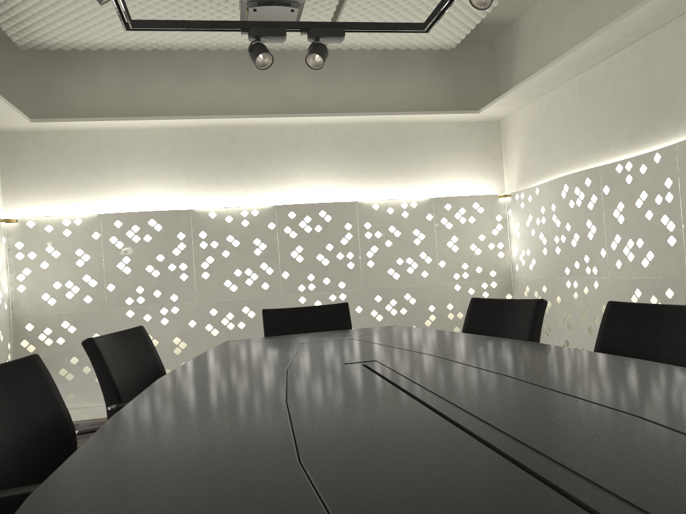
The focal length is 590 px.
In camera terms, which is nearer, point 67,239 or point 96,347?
point 96,347

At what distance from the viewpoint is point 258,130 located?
14.5ft

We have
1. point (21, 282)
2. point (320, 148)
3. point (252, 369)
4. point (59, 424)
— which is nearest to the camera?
point (59, 424)

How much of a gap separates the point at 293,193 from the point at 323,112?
665mm

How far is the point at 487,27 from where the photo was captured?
4.50 m

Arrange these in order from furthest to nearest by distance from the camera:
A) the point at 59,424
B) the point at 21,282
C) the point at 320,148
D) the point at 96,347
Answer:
the point at 320,148 → the point at 21,282 → the point at 96,347 → the point at 59,424

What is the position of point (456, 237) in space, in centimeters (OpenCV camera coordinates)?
(86, -15, 452)

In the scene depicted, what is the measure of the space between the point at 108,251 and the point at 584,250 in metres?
3.11

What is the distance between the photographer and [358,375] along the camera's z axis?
56.7 inches

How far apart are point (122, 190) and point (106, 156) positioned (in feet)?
0.87

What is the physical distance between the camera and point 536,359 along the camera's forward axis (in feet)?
4.85

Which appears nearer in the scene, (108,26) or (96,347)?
(96,347)

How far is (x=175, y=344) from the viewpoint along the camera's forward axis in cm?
411

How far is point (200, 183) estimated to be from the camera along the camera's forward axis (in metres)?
4.32

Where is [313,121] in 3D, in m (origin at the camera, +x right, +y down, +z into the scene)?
(-0.22, -1.00, 4.39)

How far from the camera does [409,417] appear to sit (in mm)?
1009

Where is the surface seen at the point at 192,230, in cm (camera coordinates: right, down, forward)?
(-105, -19, 416)

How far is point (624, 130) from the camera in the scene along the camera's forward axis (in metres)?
3.33

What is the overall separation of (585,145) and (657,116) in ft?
2.06

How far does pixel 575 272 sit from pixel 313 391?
2.96 metres

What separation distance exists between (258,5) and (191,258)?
1.83m

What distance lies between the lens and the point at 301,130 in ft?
14.7

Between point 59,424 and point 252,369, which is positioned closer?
point 59,424
